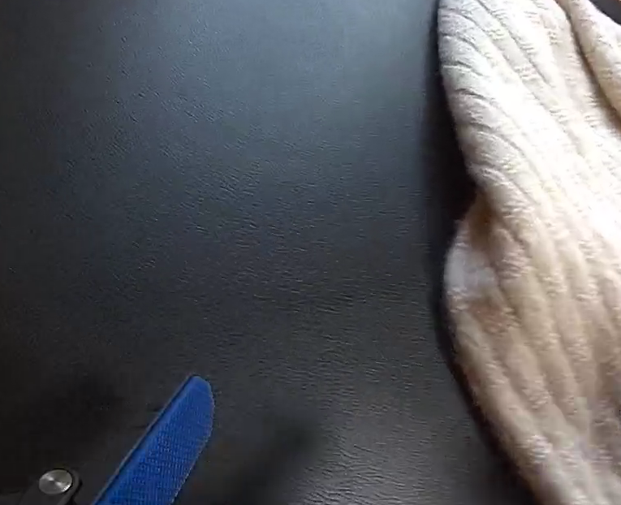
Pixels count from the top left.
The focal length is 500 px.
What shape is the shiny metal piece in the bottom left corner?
Round, like a bolt head
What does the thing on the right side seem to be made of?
Soft ribbed fabric
From the camera's point of view, which is nearer: point (351,23) or point (391,211)?
Point (391,211)
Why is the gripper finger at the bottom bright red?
The gripper finger at the bottom is actually blue, not red.
How far is the spot at (110,160) from me, looking through this camera (centimeters)? Round it. Spell it out.
Twenty-two centimetres
depth check: point (395,442) vs the cream knitted sweater at (589,209), which is farther
The cream knitted sweater at (589,209)
